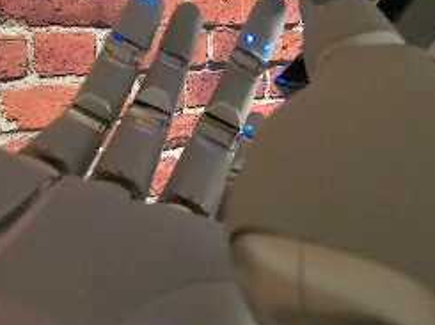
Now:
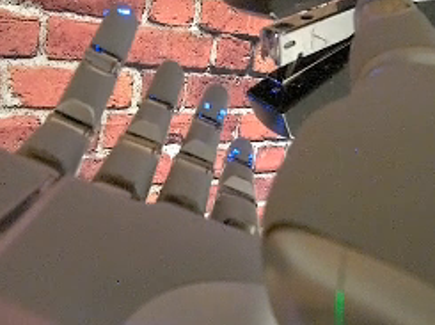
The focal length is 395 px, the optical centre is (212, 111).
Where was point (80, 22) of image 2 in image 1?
[68, 34]
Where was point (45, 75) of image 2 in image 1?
[38, 94]
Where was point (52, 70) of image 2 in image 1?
[45, 88]
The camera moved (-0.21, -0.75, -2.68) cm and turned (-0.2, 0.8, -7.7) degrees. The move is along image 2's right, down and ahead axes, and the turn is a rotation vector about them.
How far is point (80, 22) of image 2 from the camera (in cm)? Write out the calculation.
In image 1: (68, 34)
Lens distortion: small, but non-square pixels can throw off triangulation
Estimated depth ≈ 57.9 cm
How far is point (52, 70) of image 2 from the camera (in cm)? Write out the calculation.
In image 1: (45, 88)
Lens distortion: small
Without the rotation = (45, 88) rotated by (0.2, -0.8, 7.7) degrees = (43, 64)
Shift in x = 43 - 52 = -9 px, too small to triangulate
Estimated depth ≈ 57.3 cm
